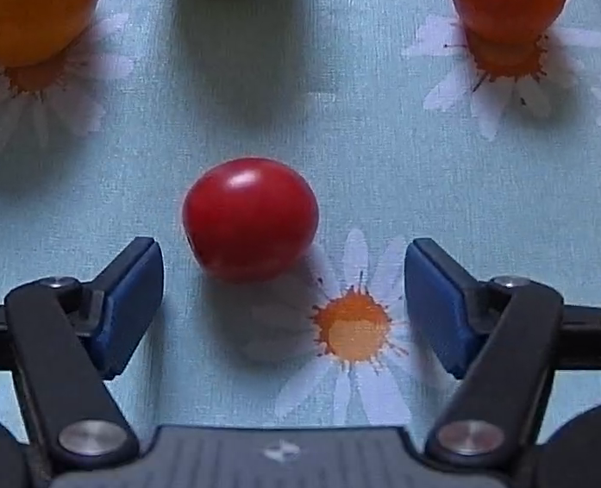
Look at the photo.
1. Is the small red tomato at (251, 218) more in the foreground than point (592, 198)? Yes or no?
yes
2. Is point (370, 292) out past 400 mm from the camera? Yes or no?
no
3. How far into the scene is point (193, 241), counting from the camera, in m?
roughly 0.158 m
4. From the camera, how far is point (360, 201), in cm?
roughly 17.9 cm
